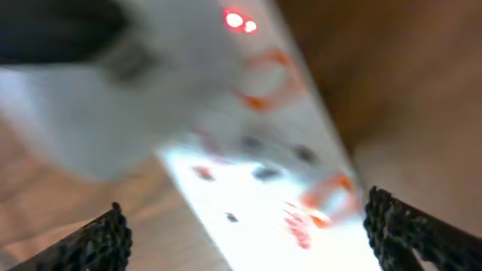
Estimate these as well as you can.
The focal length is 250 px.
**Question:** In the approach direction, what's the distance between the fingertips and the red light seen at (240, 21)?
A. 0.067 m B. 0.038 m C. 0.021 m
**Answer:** C

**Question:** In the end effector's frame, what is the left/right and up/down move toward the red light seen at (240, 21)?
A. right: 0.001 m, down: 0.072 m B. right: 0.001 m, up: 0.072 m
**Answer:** B

